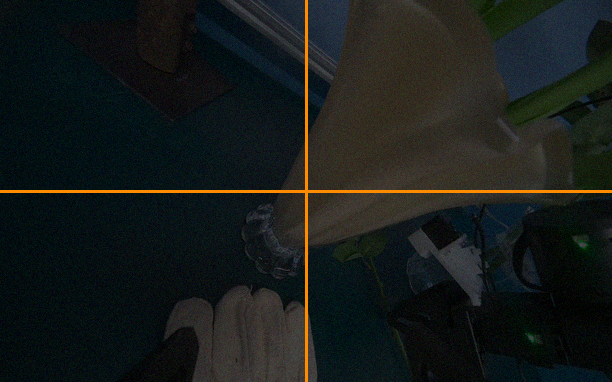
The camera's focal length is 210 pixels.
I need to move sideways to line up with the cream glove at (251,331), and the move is 4 cm left.
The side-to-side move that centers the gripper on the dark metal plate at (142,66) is 19 cm left.
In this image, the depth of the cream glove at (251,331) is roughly 19 cm.
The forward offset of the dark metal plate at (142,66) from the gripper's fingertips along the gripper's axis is 24 cm.
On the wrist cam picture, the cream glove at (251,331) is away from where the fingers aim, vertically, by 9 cm down.
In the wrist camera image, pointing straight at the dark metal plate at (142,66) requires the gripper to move up.
